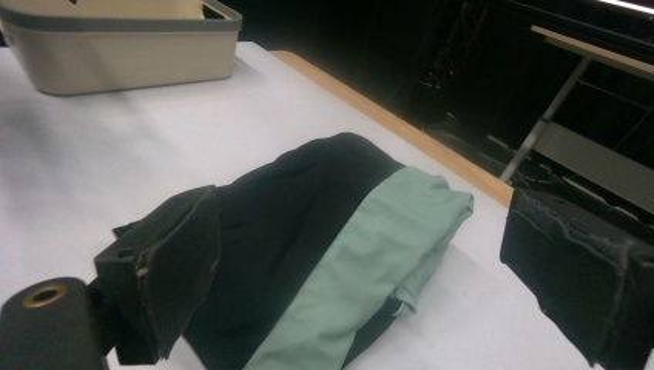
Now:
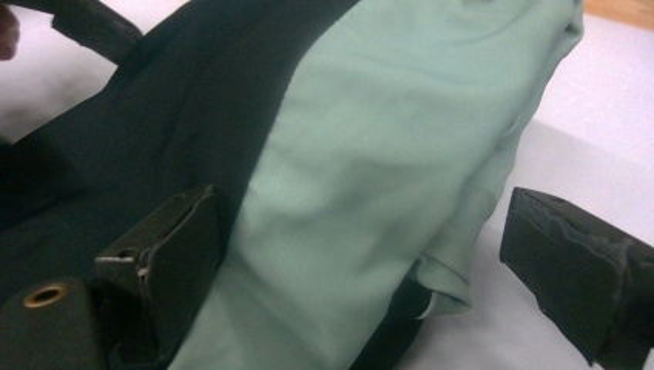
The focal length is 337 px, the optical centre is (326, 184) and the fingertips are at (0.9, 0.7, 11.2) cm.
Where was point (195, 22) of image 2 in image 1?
[322, 164]
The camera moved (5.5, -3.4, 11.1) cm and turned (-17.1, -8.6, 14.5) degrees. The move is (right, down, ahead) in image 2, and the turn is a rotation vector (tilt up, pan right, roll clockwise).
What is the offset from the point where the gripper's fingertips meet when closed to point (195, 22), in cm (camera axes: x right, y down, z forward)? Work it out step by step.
In image 1: (322, 164)
Lens distortion: small
Corrected for the turn = (322, 164) rotated by (17.1, 8.6, -14.5) degrees = (355, 53)
Parallax in x = 355 - 195 = 160 px
Pixels from centre = 355 - 326 = 29 px
Depth = (focal length * move right - pixels from centre * move ahead) / parallax = (337 * 5.5 - 29 * 11.1) / 160 = (1853.5 - 321.9) / 160 = 1531.6 / 160 = 9.6 cm
Right of the camera = (x - centre x) * depth / focal length = (195 - 326) * 9.6 / 337 = -3.7 cm
Down from the camera = (y - centre y) * depth / focal length = (22 - 184) * 9.6 / 337 = -4.6 cm
Offset = (right, down, depth) - fingertips = (-3.7, -4.6, 9.6) - (0.9, 0.7, 11.2) = (-4.6, -5.3, -1.6) cm
Between the fingers? no
